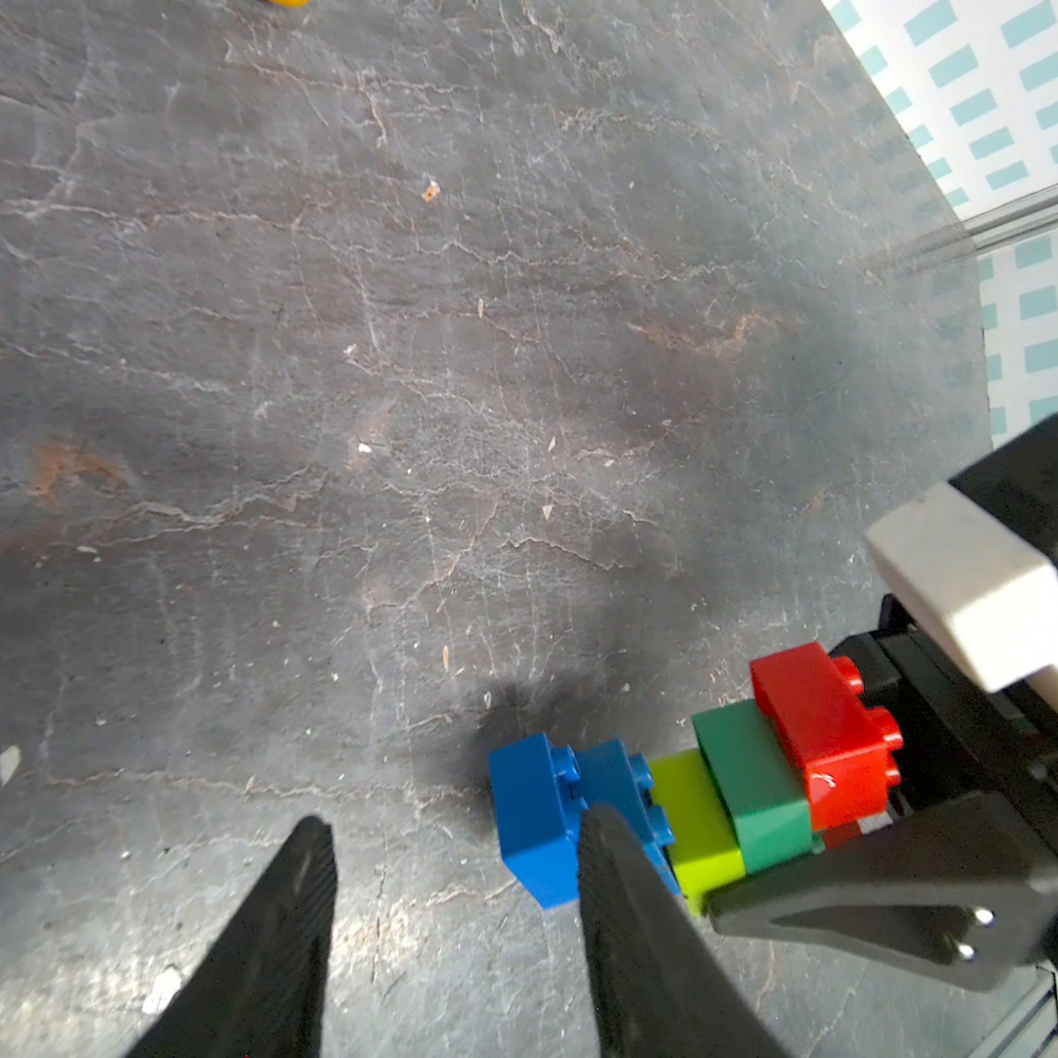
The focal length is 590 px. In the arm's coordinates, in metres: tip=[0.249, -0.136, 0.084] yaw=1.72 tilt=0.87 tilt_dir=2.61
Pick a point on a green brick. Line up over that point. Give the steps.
Green brick: at (755, 777)
Spot straight below the gripper: (280, 765)
Error right in the image ≈ 0.107 m
Error up in the image ≈ -0.005 m
Image right, in the arm's axes = (cos(yaw), sin(yaw)) = (cos(1.72), sin(1.72)) = (-0.149, 0.989)
Image up, in the arm's axes = (-sin(yaw), cos(yaw)) = (-0.989, -0.149)
Move = error right · image right + error up · image up = 0.107 · (-0.149, 0.989) + (-0.005) · (-0.989, -0.149) = (-0.011, 0.107) m
Target = tip + move = (0.249, -0.136) + (-0.011, 0.107) = (0.238, -0.029) m
Length of the move = √((-0.011)² + 0.107²) = 0.108 m
Lined up already (within 0.02 m)? 0.108 ≥ 0.02, so no
